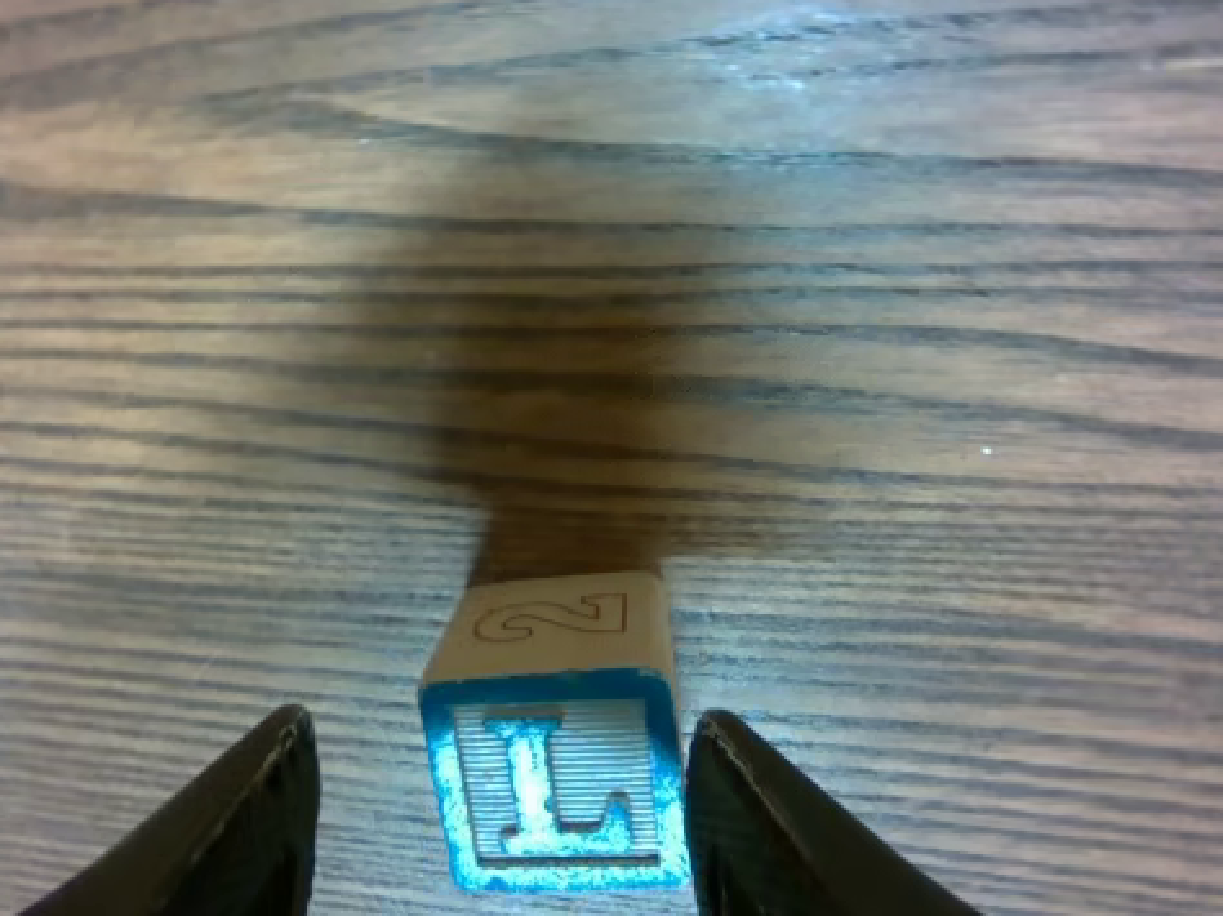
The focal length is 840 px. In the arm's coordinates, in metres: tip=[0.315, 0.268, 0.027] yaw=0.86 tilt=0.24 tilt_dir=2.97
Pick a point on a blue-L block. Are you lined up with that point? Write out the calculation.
Blue-L block: at (548, 757)
Where the gripper would land: (498, 745)
Gap right in the picture ≈ 0.006 m
Gap up in the picture ≈ -0.002 m
Picture right, in the arm's axes = (cos(yaw), sin(yaw)) = (cos(0.86), sin(0.86)) = (0.652, 0.758)
Picture up, in the arm's axes = (-sin(yaw), cos(yaw)) = (-0.758, 0.652)
Move = gap right × picture right + gap up × picture up = 0.006 × (0.652, 0.758) + (-0.002) × (-0.758, 0.652) = (0.005, 0.003) m
Target = tip + move = (0.315, 0.268) + (0.005, 0.003) = (0.320, 0.271) m
Distance to move = √(0.005² + 0.003²) = 0.006 m
Lined up (within 0.02 m)? 0.006 < 0.02, so yes
